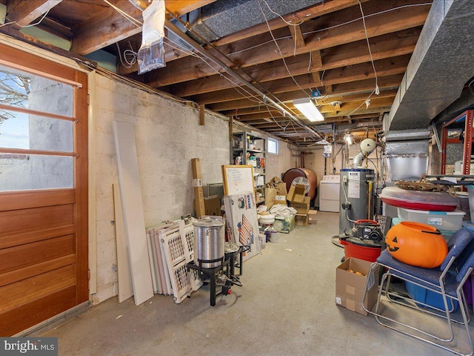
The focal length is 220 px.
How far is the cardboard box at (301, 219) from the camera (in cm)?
513.3
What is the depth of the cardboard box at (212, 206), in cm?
354.7
